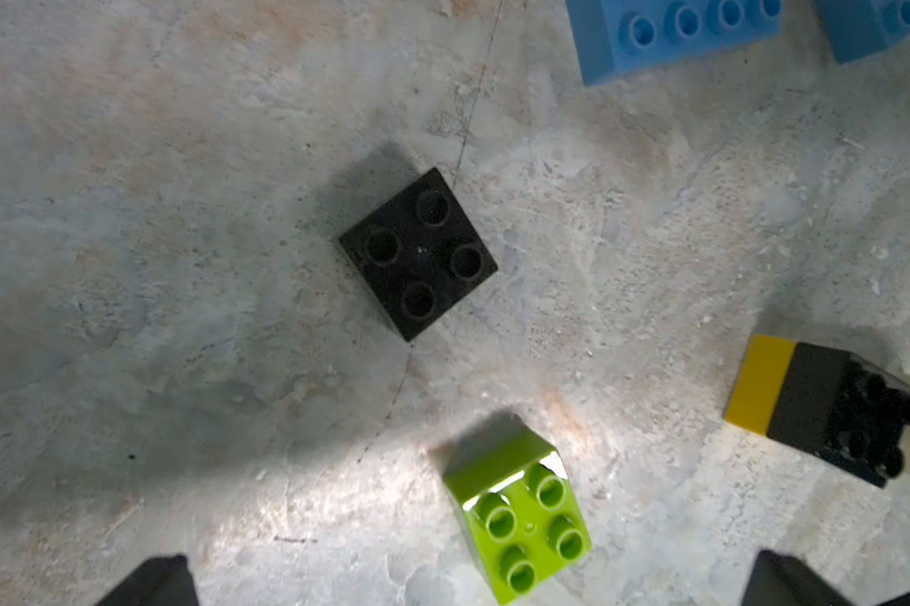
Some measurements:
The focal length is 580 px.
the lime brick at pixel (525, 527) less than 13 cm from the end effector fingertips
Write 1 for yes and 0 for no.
1
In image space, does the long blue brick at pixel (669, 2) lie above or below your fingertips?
above
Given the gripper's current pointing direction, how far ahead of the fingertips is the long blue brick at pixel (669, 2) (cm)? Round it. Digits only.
13
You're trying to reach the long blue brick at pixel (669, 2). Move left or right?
right
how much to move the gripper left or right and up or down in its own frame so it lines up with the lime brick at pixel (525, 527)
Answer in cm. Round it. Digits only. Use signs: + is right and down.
[2, 5]
